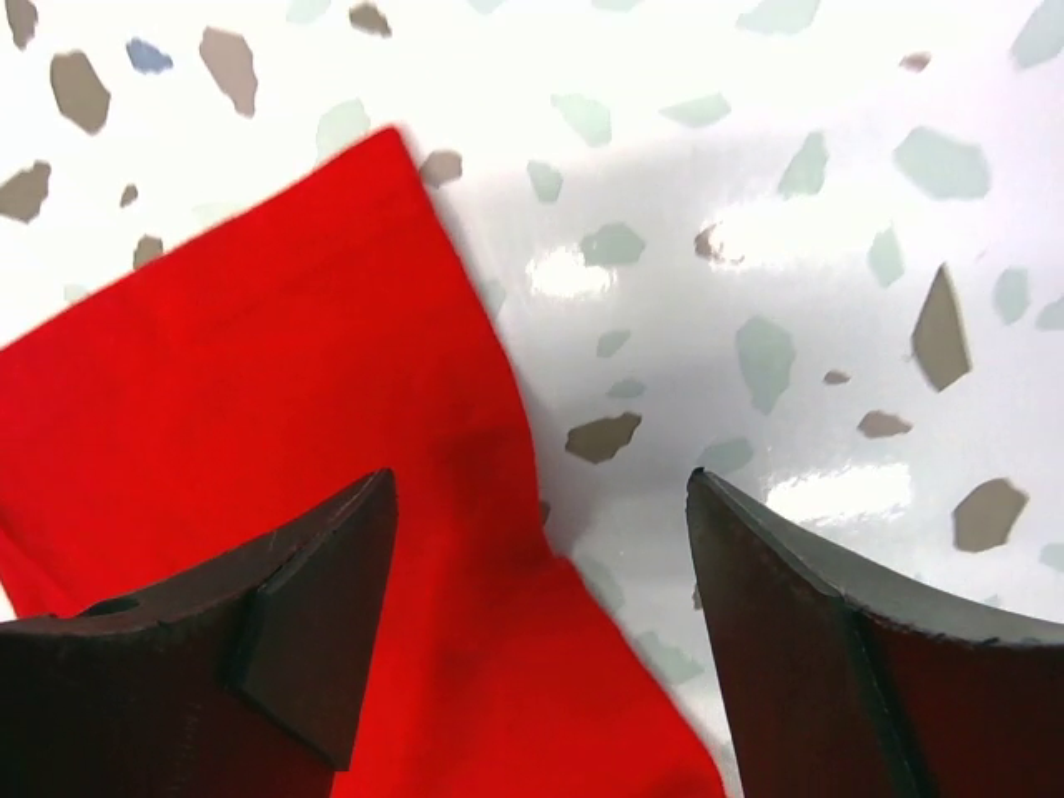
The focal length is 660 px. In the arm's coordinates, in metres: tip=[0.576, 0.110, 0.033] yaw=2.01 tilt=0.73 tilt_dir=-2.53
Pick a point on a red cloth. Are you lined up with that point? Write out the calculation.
Red cloth: at (308, 348)
Where the gripper would land if it went straight down: (548, 471)
Error right in the image ≈ -0.060 m
Error up in the image ≈ 0.030 m
Image right, in the arm's axes = (cos(yaw), sin(yaw)) = (cos(2.01), sin(2.01)) = (-0.425, 0.905)
Image up, in the arm's axes = (-sin(yaw), cos(yaw)) = (-0.905, -0.425)
Move = error right × image right + error up × image up = -0.060 × (-0.425, 0.905) + 0.030 × (-0.905, -0.425) = (-0.002, -0.067) m
Target = tip + move = (0.576, 0.110) + (-0.002, -0.067) = (0.574, 0.043) m
Length of the move = √((-0.002)² + (-0.067)²) = 0.067 m
Lined up (within 0.02 m)? 0.067 ≥ 0.02, so no
